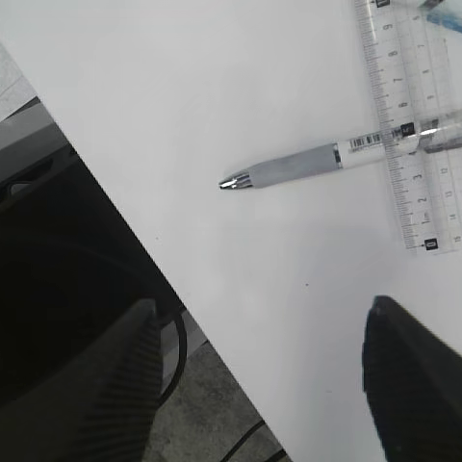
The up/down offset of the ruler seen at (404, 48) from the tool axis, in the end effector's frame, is 54 mm up.
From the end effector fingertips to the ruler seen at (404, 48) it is 129 mm.
